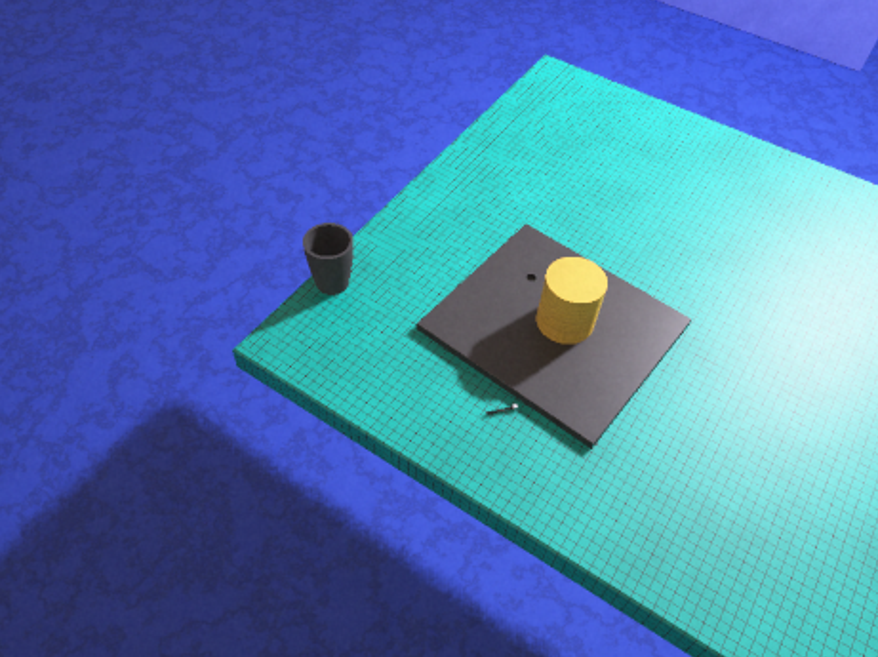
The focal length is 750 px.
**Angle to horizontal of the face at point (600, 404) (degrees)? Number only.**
0

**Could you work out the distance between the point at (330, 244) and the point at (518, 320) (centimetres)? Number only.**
18.9

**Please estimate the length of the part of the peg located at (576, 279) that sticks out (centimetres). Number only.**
5.8

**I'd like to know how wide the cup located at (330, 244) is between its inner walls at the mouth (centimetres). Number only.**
3.9

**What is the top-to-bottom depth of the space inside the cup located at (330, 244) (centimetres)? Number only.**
5.4

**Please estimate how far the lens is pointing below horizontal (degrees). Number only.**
52

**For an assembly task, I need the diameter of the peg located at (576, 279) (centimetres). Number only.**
5.3

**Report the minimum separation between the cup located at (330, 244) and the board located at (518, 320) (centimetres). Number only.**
7.9

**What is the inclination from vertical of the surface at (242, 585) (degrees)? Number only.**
90

